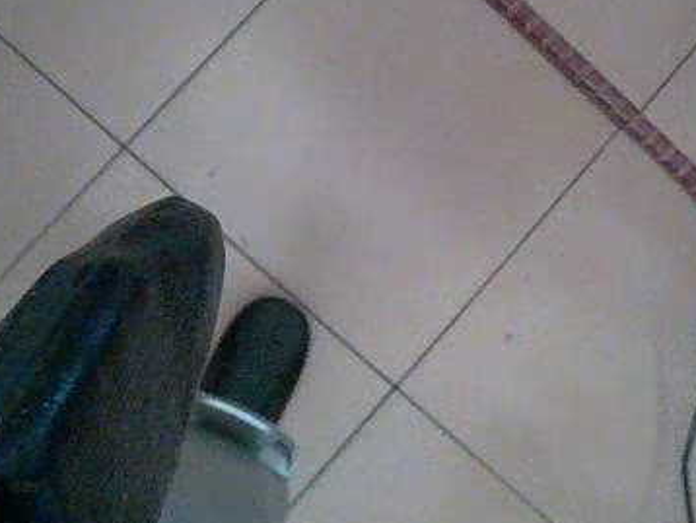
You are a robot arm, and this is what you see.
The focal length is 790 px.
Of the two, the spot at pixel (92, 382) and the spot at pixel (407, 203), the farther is the spot at pixel (407, 203).
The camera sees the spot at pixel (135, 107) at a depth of 62.5 centimeters.
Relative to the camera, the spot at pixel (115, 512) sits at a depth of 7.6 centimeters.
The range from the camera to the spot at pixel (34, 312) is 7.1 centimeters.
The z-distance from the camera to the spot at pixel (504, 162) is 64.5 centimeters.
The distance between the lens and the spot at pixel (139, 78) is 62.3 centimeters.
